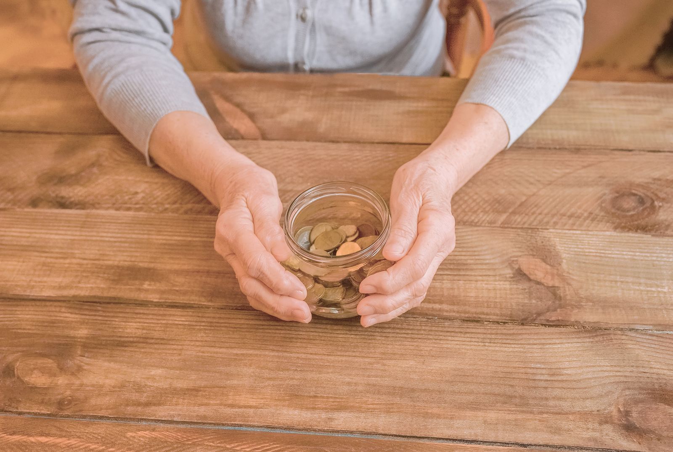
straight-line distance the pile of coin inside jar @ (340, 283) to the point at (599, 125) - 33.3 cm
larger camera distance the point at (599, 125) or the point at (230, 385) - the point at (599, 125)
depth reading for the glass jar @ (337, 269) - 54.8 cm
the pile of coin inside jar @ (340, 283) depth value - 57.0 cm
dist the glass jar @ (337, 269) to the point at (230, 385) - 12.2 cm
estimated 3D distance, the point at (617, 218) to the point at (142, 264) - 41.8 cm
